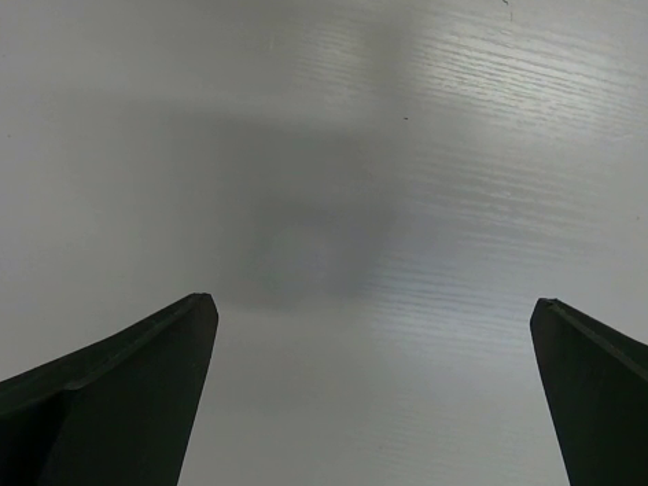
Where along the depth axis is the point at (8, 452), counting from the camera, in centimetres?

7.2

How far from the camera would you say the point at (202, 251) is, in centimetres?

26.8

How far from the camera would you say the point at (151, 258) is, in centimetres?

27.3

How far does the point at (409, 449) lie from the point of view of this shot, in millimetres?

293

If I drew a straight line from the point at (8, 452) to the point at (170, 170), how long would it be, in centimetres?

19.7

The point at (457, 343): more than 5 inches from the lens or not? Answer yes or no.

Yes

